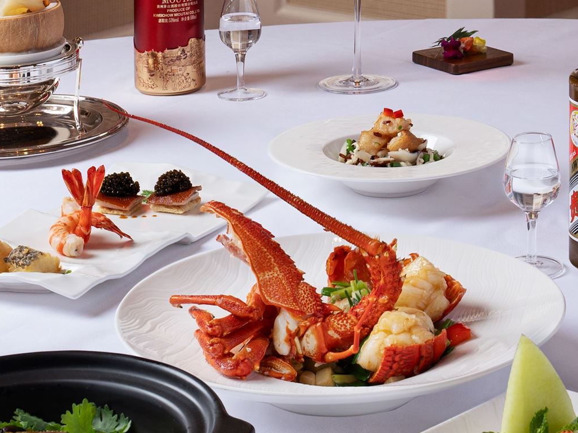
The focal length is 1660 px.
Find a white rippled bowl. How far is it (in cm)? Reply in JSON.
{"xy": [481, 308], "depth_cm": 119.9}
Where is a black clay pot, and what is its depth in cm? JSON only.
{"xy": [40, 391], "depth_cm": 101.5}
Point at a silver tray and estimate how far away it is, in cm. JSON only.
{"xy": [13, 130], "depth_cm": 178.2}
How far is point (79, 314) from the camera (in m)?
1.29
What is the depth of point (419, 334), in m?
1.10
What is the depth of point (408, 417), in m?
1.11
